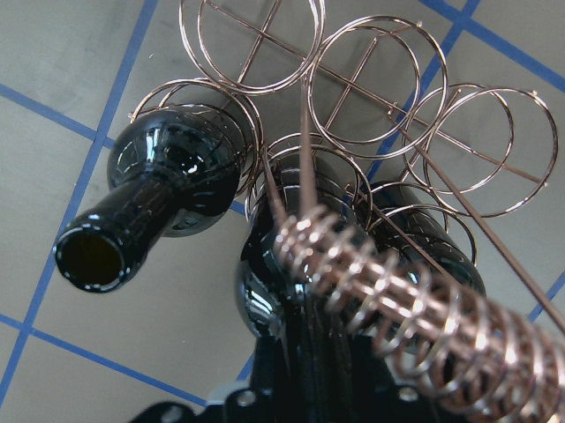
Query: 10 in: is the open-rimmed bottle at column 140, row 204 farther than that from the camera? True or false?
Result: false
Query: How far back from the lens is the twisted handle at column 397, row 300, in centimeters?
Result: approx. 11.7 cm
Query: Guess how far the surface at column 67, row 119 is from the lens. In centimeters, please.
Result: approx. 37.2 cm
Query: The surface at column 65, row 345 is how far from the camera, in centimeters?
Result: approx. 45.4 cm
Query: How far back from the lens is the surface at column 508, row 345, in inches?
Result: approx. 4.4 in
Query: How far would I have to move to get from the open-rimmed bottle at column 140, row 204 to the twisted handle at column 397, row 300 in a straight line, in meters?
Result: approx. 0.100 m
